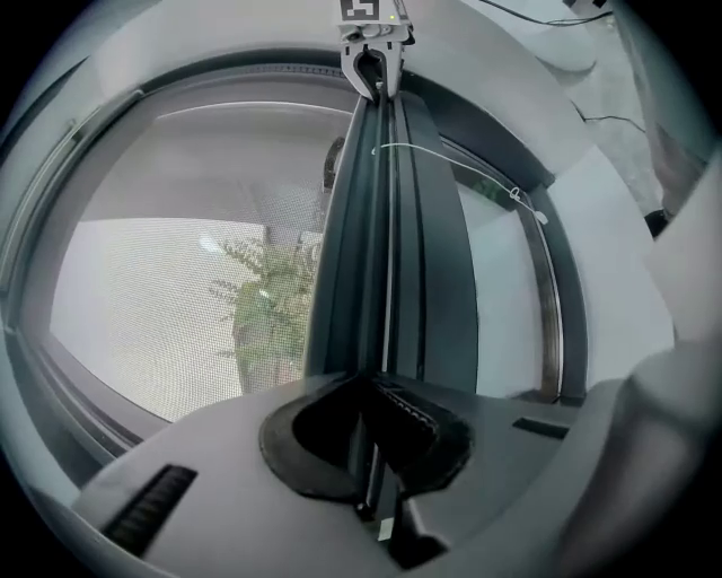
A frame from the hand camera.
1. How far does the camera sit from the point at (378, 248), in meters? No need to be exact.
0.13 m
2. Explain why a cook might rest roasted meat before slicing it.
Resting helps the meat hold on to its juices when it is cut.
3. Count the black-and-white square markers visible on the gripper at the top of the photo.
One
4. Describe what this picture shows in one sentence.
A fisheye view from a gripper shows a dark-framed window with a mesh screen, a green plant visible through it, and another gripper at the top.
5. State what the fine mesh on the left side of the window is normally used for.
Keeping insects out
